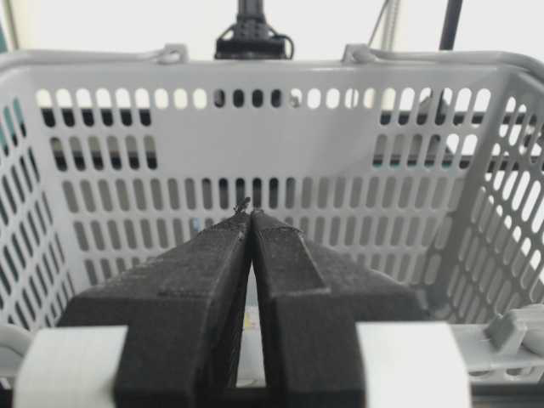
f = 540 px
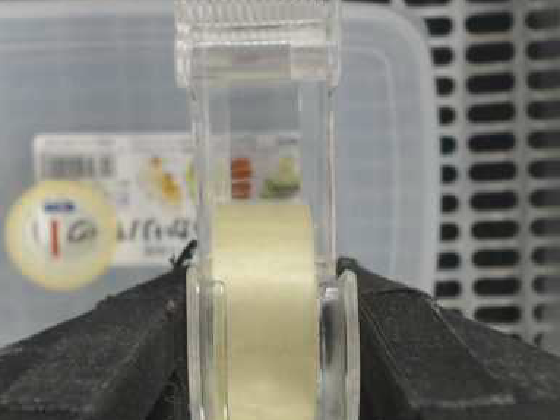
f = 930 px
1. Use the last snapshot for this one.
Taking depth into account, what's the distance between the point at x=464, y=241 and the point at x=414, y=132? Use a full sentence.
The point at x=464, y=241 and the point at x=414, y=132 sit about 102 mm from each other.
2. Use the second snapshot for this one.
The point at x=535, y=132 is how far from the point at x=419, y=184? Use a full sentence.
Measured point to point, the point at x=419, y=184 and the point at x=535, y=132 are 114 mm apart.
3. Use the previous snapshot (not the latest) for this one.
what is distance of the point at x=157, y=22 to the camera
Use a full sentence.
The range from the camera to the point at x=157, y=22 is 1014 mm.
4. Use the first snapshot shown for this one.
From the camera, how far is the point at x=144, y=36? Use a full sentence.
From the look of it, the point at x=144, y=36 is 1030 mm from the camera.
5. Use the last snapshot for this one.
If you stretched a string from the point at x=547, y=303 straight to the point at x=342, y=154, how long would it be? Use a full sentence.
The Euclidean distance from the point at x=547, y=303 to the point at x=342, y=154 measures 156 mm.
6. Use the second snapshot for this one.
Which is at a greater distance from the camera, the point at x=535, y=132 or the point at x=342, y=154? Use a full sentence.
Of the point at x=535, y=132 and the point at x=342, y=154, the more remote from the camera is the point at x=535, y=132.
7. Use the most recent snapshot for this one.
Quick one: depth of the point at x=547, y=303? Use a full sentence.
The distance between the camera and the point at x=547, y=303 comes out to 466 mm.
